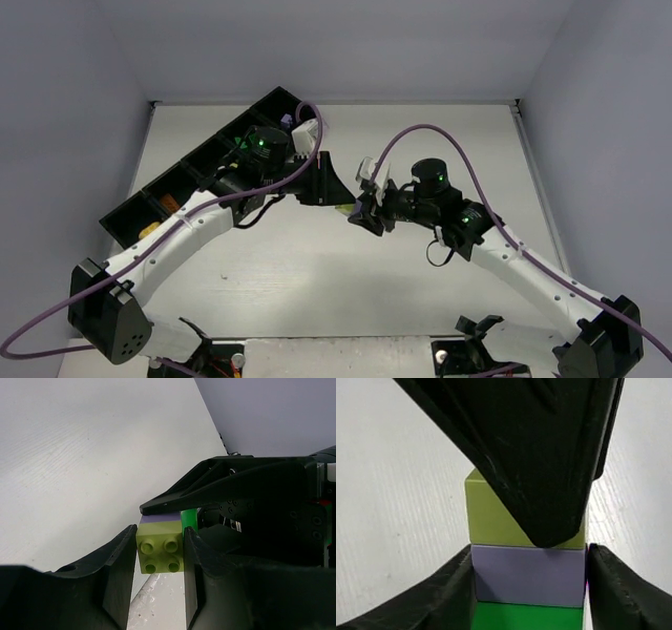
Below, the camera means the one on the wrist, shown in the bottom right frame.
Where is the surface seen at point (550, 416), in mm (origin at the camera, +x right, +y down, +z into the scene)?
(10, -18, 88)

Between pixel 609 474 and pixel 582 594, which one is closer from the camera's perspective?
pixel 582 594

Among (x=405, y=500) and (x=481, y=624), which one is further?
(x=405, y=500)

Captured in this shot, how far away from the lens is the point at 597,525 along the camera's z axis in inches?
14.53

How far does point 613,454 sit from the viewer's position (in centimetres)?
39.0

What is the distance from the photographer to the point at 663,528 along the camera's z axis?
36.9 cm

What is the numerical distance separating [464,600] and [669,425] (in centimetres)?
34.3

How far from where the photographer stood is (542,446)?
0.093 metres

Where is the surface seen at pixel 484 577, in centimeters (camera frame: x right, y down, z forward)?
(-0.6, 2.2, 13.0)

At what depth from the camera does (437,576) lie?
11.4 centimetres

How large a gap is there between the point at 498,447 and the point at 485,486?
2.3 cm

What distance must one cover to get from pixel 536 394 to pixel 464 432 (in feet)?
0.062

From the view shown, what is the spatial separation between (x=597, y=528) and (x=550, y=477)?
282 mm

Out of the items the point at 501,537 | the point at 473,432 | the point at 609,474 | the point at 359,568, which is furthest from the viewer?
the point at 609,474

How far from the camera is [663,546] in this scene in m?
0.364

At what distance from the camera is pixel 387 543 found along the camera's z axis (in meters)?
0.361

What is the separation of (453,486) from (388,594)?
104 mm

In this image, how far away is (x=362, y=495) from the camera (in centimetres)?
37.3

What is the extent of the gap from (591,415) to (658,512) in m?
0.313

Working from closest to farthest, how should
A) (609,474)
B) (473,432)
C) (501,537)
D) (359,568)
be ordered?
1. (473,432)
2. (501,537)
3. (359,568)
4. (609,474)

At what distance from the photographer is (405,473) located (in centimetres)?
38.0

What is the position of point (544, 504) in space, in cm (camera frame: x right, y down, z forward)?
(1.0, 0.0, 10.3)

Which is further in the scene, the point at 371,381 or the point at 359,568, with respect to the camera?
the point at 371,381
